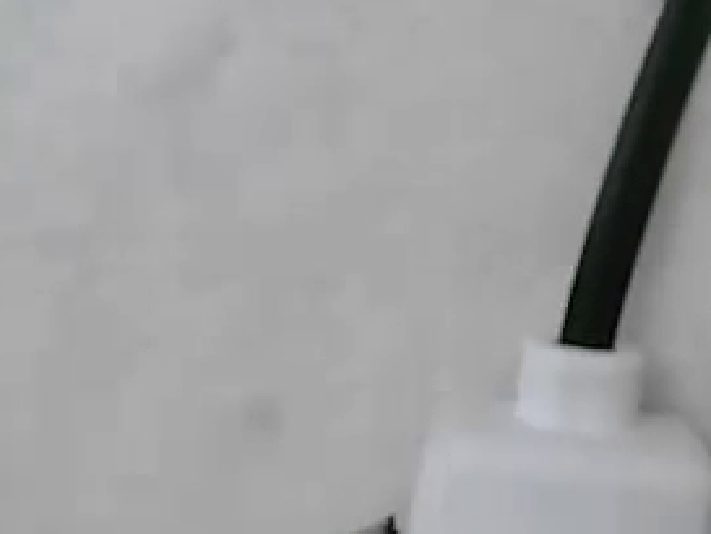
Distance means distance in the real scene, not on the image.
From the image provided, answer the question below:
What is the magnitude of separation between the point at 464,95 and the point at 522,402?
0.097ft

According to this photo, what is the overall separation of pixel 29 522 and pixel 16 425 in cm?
1.1

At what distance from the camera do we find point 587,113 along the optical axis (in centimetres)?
9.8

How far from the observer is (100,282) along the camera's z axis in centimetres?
10.6

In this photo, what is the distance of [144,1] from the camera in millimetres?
96

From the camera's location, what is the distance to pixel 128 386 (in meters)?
0.110

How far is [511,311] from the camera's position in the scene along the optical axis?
0.106 meters

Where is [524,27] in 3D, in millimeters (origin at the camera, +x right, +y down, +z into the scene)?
(14, -19, 95)

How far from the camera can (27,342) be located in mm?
108

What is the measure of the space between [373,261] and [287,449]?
0.021 metres

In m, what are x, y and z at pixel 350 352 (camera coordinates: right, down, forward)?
(0.000, 0.008, 0.108)

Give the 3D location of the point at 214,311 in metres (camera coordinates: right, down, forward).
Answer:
(-0.012, 0.004, 0.107)

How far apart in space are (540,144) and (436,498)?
3.4 cm

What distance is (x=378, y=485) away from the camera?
0.114 metres

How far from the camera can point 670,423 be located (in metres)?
0.109

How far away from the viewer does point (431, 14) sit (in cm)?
9.5

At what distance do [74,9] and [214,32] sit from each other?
0.011 metres

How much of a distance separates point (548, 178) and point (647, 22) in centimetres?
1.5
